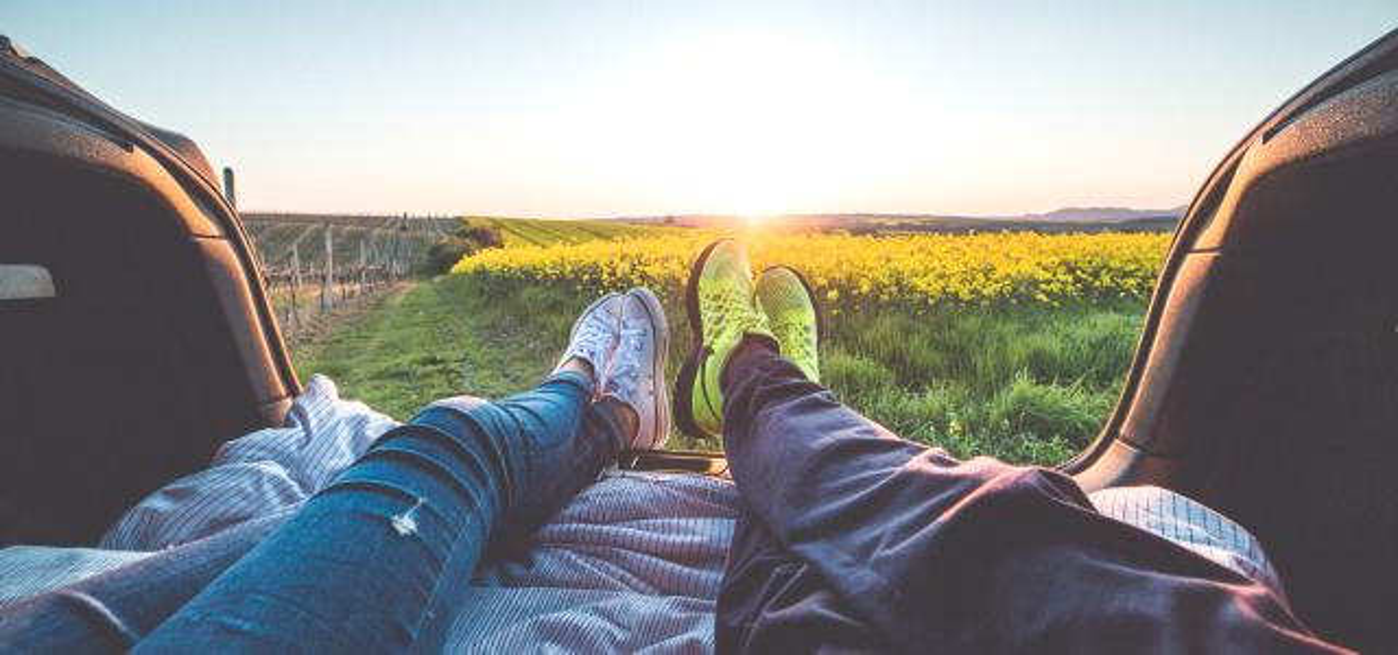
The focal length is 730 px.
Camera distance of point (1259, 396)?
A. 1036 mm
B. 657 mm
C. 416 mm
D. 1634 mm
B

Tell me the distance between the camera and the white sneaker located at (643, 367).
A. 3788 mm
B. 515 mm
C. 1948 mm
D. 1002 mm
D

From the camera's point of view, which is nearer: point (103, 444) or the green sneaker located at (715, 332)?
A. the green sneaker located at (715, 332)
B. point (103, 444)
B

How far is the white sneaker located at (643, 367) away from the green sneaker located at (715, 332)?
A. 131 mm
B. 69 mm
A

